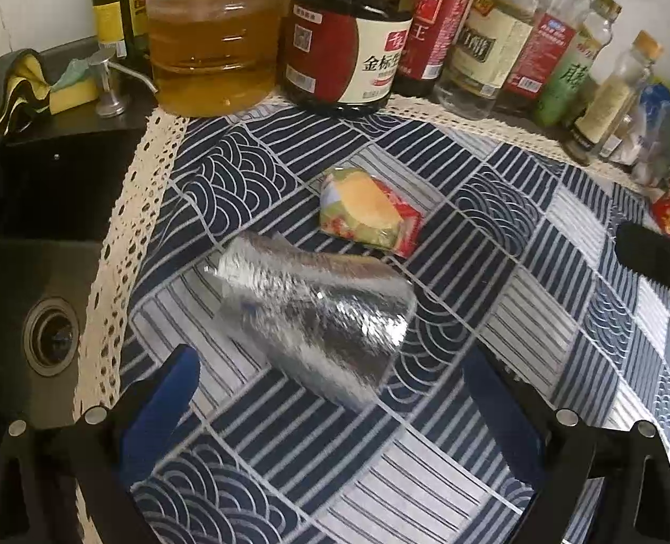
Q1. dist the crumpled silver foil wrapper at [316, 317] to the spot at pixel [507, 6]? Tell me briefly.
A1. Estimated: 0.283 m.

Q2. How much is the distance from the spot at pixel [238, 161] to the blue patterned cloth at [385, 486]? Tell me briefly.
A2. About 0.226 m apart.

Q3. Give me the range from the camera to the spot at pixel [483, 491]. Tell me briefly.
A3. Depth: 0.150 m.

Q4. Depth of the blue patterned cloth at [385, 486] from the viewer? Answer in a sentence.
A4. That's 0.147 m.

